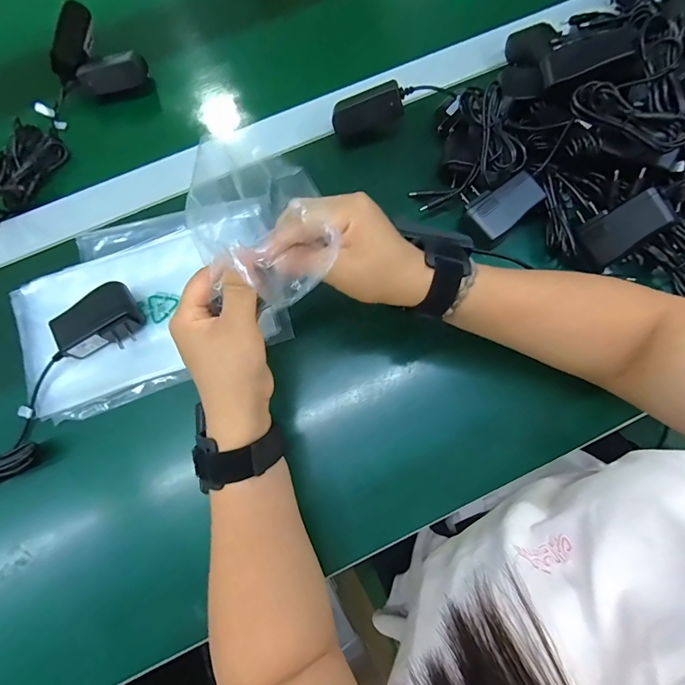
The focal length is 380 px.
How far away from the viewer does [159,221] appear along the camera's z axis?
0.404 metres

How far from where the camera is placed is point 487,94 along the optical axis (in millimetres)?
363

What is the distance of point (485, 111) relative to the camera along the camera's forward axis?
0.362 m

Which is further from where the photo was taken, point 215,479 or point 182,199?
point 182,199

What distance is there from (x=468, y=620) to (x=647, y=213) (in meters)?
0.344

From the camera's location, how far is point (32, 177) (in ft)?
1.388

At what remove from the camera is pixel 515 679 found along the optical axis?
16.4cm

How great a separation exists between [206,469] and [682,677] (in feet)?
0.805

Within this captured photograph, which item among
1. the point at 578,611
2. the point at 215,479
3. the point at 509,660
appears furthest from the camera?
the point at 215,479

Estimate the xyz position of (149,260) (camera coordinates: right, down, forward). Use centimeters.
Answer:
(-19.8, -8.4, 38.9)

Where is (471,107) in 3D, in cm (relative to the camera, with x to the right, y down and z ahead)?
(12.5, -22.8, 37.0)

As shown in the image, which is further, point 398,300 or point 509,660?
point 398,300

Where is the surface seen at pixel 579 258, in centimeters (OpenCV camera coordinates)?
(22.7, -8.1, 36.7)

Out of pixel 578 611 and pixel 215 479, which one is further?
pixel 215 479

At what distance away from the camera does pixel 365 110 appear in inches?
15.31

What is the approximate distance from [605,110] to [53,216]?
0.541 m

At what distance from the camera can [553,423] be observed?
340 millimetres

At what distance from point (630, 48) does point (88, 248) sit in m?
0.546

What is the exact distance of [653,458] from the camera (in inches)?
8.58

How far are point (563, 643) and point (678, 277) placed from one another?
335 millimetres

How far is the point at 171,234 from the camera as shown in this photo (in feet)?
1.305

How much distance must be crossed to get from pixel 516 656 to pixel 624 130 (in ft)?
1.301

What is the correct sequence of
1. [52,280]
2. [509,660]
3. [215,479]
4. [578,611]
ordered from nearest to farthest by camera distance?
[509,660], [578,611], [215,479], [52,280]
